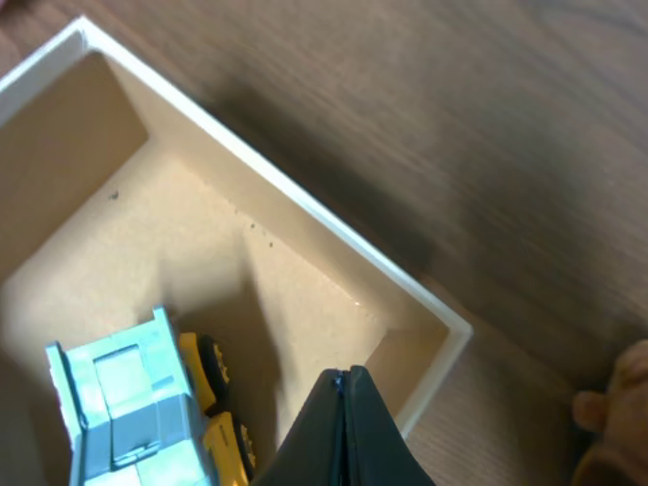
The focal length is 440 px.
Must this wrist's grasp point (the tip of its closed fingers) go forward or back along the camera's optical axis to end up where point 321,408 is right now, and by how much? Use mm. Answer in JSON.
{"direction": "back", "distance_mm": 18}

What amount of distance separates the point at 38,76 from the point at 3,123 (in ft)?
0.072

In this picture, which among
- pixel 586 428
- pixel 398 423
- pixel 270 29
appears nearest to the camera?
pixel 398 423

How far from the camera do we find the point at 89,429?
0.558 ft

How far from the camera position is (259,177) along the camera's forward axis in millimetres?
163

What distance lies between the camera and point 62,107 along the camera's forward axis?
0.182 metres

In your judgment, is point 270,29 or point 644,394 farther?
point 270,29

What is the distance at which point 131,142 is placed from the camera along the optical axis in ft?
0.802

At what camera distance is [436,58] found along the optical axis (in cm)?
29.4

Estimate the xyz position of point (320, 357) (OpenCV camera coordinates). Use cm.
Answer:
(-0.2, 6.4, 24.8)

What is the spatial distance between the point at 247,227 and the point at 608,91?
0.277m

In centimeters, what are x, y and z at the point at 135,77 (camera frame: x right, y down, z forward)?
(-7.2, -6.3, 16.9)

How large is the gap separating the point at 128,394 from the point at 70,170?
0.373ft

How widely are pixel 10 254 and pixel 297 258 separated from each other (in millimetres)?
145

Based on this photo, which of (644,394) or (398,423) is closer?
(398,423)

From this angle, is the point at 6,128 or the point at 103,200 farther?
the point at 103,200

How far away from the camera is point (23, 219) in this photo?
0.212 metres

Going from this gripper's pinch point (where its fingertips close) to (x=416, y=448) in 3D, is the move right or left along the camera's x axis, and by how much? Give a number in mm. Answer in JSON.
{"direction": "right", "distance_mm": 49}

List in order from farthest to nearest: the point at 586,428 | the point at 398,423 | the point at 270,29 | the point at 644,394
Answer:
1. the point at 270,29
2. the point at 586,428
3. the point at 644,394
4. the point at 398,423

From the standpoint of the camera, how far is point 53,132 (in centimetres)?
18.8

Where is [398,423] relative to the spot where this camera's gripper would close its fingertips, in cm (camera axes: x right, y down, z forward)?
(2.2, 2.7, 5.4)

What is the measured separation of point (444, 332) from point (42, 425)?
0.206m

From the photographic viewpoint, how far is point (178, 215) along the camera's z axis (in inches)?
9.95

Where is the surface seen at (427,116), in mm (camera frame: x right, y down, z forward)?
(68, -83, 286)

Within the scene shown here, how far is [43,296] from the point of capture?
23.6cm

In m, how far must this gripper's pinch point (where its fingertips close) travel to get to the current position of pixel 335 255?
0.101

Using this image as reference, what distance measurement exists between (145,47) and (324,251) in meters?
0.180
